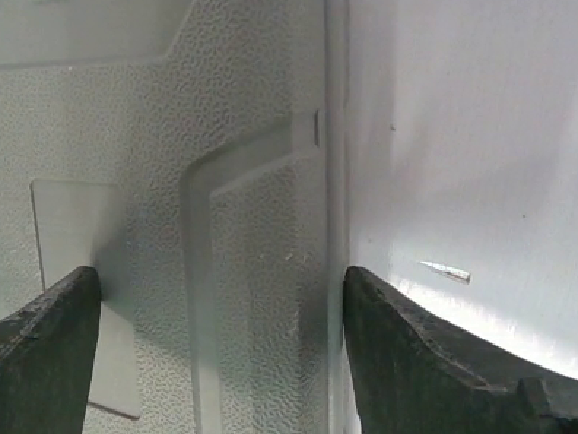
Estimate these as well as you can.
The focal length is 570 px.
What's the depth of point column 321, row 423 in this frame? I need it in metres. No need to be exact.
Somewhere near 0.14 metres.
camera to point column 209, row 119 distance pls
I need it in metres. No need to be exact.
That's 0.12 metres.
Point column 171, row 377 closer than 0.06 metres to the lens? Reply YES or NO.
NO.
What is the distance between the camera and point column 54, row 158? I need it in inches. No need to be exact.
About 6 inches from the camera.
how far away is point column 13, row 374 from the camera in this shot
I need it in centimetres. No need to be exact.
Estimated at 8 centimetres.
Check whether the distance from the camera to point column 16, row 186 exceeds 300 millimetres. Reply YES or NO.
NO.
